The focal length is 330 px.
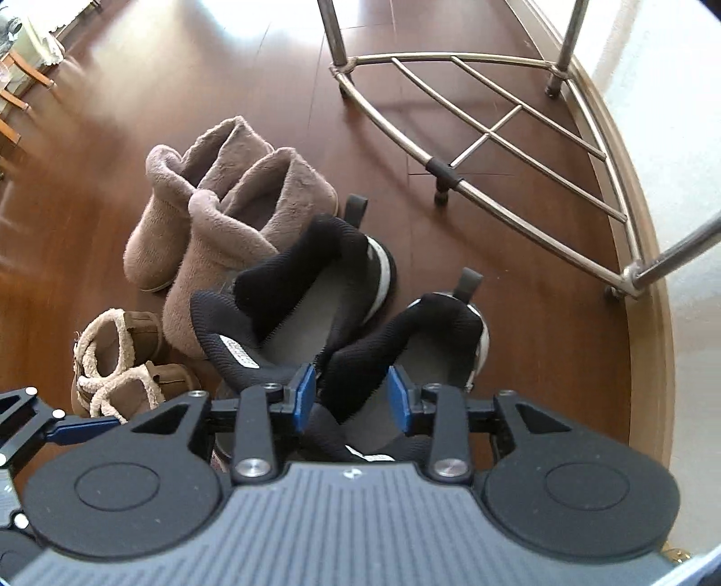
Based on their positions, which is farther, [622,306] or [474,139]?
[474,139]

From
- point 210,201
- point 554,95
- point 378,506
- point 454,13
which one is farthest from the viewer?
point 454,13

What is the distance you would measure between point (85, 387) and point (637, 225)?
0.693 m

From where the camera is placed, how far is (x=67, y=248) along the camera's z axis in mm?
517

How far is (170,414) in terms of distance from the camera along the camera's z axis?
7.4 centimetres

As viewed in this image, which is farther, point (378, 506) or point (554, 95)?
point (554, 95)

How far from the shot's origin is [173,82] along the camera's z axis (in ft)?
1.926

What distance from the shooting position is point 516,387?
1.080 ft

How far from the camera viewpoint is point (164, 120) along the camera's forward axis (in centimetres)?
54.7

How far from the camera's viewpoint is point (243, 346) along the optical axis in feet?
0.773

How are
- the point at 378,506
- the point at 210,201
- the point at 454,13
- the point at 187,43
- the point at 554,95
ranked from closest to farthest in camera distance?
the point at 378,506 → the point at 210,201 → the point at 554,95 → the point at 454,13 → the point at 187,43

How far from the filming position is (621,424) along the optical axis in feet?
0.948

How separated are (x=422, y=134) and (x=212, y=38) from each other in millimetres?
630

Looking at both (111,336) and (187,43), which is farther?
(187,43)

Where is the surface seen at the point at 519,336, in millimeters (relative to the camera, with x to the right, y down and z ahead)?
(185, 52, 342)

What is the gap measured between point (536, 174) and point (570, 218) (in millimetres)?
75

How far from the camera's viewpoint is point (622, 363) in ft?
1.006

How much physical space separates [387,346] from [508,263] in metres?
0.211

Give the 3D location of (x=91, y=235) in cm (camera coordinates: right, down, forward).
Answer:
(-49.7, -10.4, 50.6)

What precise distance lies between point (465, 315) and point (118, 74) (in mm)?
1140

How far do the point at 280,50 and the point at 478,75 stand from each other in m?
0.396

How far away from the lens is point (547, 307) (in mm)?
344

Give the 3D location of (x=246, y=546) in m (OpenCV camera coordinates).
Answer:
(-0.015, 0.036, 0.036)
